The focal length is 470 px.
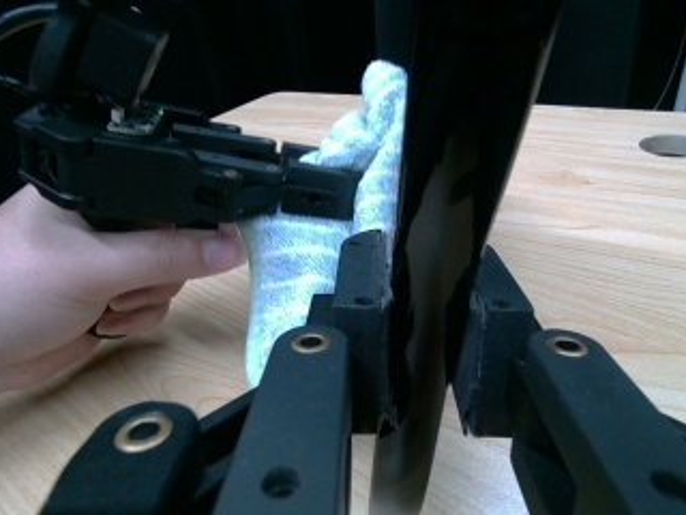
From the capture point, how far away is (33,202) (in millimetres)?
194

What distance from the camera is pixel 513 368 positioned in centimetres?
7.4

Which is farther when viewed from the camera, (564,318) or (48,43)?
(564,318)

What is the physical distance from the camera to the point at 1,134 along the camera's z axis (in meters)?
0.964

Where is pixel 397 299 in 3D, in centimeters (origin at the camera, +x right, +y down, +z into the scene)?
(1.0, 0.7, 8.0)

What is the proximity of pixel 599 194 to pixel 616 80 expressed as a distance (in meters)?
1.372

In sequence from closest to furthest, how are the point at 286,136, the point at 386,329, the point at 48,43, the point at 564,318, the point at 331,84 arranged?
the point at 386,329 → the point at 48,43 → the point at 564,318 → the point at 286,136 → the point at 331,84

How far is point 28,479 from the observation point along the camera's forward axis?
8.23 inches

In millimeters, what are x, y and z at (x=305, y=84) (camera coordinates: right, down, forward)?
(-115, -539, 1464)

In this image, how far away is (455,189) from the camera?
0.207 feet

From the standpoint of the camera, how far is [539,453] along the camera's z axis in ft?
0.227

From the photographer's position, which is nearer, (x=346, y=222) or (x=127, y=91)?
(x=127, y=91)

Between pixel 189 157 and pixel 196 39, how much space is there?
126.2 cm

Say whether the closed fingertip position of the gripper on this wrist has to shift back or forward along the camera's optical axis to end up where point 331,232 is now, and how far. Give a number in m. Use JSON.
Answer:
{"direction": "forward", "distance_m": 0.094}

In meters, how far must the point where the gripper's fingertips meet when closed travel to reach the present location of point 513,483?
0.105

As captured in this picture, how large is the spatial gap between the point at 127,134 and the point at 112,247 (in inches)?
1.79

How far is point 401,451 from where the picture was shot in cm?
9.7

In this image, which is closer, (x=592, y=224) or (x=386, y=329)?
(x=386, y=329)

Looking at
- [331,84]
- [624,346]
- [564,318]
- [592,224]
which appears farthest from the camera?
[331,84]

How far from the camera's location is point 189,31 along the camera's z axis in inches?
49.03

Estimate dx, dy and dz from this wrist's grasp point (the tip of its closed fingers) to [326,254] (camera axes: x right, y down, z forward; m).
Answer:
(-0.023, -0.008, 0.088)

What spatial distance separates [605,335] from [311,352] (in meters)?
0.197

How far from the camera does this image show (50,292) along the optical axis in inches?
7.44

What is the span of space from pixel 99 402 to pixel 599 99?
1.695 m

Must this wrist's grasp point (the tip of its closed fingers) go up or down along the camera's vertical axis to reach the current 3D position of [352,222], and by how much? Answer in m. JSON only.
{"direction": "up", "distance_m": 0.023}

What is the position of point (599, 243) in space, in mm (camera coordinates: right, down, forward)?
(158, -9, 276)
